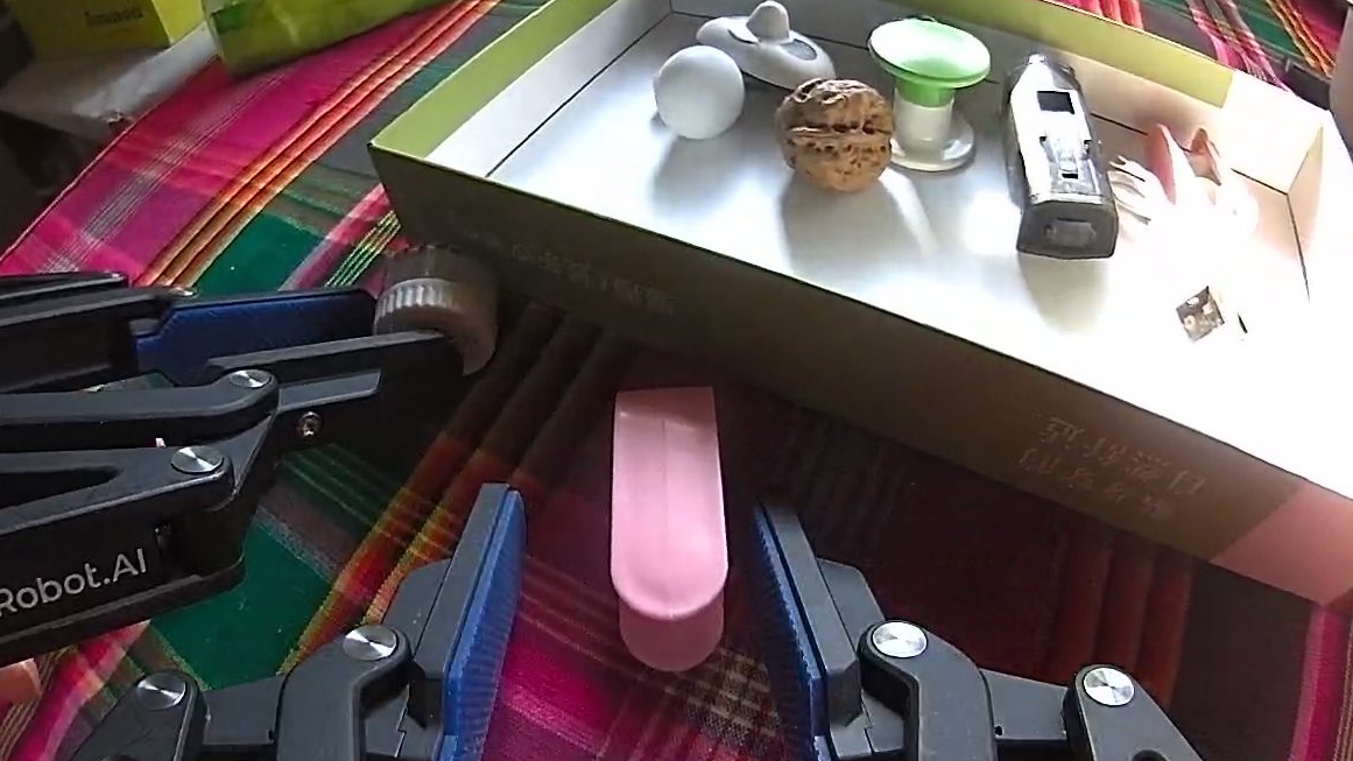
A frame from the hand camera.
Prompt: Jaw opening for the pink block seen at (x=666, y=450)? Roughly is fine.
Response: 17 mm.

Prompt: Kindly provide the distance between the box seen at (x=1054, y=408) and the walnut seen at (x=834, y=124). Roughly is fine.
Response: 90 mm.

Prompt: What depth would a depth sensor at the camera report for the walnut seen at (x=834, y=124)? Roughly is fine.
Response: 163 mm.

